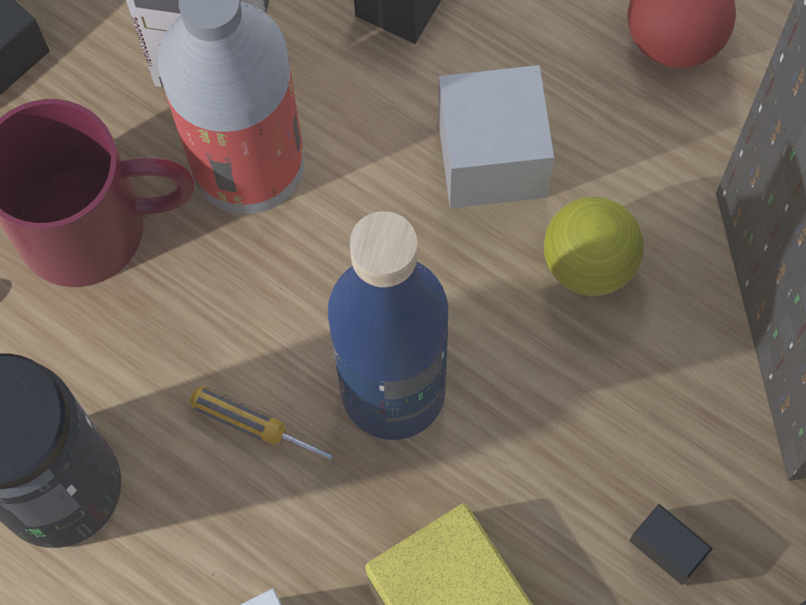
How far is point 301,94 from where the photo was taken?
1034mm

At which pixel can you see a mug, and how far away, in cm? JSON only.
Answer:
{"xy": [64, 181], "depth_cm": 101.3}

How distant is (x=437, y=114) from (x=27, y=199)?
0.251 m

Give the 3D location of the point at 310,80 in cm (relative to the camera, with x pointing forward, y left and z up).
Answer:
(103.7, 5.7, 13.5)

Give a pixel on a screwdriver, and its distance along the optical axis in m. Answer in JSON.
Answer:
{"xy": [246, 419], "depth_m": 0.952}

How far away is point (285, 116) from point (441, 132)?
123 millimetres

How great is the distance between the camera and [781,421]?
0.944m

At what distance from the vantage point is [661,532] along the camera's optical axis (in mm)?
918

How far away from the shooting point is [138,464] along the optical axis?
959mm

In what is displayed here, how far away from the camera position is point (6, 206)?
38.41 inches

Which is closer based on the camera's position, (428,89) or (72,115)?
(72,115)

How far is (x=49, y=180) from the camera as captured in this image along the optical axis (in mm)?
1013

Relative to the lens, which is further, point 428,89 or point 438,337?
point 428,89

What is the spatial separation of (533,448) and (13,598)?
30.0 centimetres

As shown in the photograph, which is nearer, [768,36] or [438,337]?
[438,337]

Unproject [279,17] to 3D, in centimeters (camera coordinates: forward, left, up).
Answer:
(105.2, 7.6, 17.6)

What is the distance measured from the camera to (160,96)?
3.396 feet

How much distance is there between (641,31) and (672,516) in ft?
0.943

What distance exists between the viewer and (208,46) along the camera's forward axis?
0.854 metres
